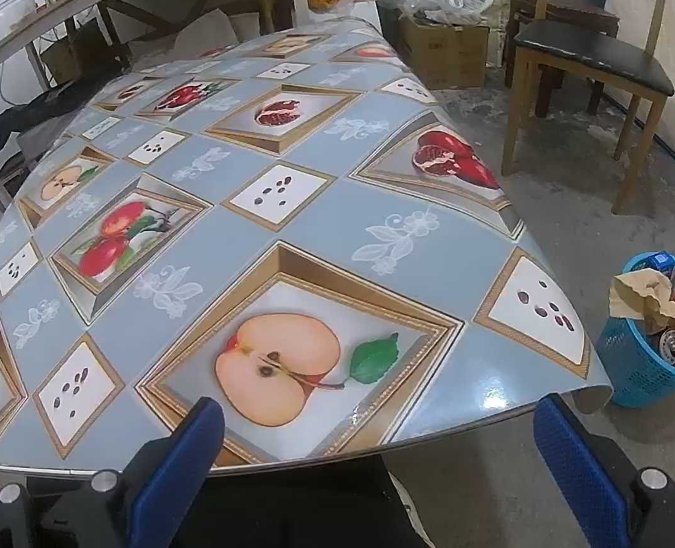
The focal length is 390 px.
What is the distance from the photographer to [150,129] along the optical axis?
0.435 m

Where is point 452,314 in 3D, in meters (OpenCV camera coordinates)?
(0.060, 0.021, 0.196)

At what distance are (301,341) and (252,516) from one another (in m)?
0.097

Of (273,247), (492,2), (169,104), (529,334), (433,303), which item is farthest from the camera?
(492,2)

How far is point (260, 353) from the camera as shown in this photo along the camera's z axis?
204 mm

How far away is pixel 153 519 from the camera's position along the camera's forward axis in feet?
0.211

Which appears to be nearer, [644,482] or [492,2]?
[644,482]

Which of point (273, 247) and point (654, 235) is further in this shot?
point (654, 235)

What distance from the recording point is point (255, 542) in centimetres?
15.3

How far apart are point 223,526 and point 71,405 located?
12.8 centimetres

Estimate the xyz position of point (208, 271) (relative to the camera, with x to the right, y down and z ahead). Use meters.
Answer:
(-0.087, -0.003, 0.251)

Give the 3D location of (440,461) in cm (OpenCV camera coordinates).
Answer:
(16.3, 30.8, 56.9)

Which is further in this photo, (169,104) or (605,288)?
(605,288)

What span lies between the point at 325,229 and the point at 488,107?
1.301 meters

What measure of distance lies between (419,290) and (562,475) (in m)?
0.139

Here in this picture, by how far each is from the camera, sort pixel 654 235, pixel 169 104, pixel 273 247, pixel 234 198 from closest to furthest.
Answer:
pixel 273 247 < pixel 234 198 < pixel 169 104 < pixel 654 235

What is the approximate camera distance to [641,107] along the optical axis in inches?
43.65

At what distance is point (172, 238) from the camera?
280 mm

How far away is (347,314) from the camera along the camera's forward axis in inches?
8.32

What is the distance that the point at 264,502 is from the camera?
0.168m

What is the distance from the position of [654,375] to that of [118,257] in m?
0.683

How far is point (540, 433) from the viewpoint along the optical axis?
96mm

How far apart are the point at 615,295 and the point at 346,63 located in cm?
50.5
